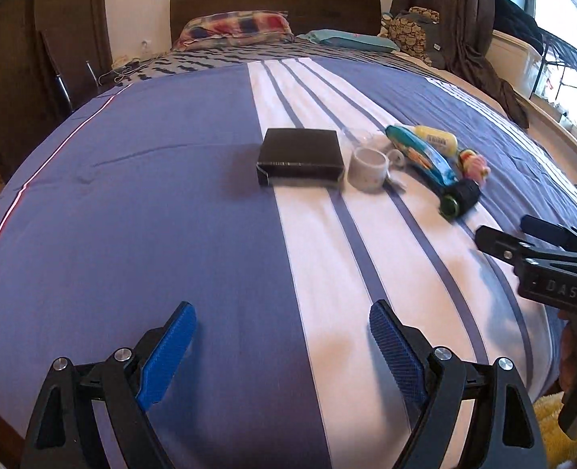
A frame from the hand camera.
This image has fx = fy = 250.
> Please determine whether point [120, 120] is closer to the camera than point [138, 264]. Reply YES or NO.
NO.
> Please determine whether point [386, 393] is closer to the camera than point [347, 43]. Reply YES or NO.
YES.
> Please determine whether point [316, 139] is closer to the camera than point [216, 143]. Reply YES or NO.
YES.
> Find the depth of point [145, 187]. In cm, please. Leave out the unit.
20
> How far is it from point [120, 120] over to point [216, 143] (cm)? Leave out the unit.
26
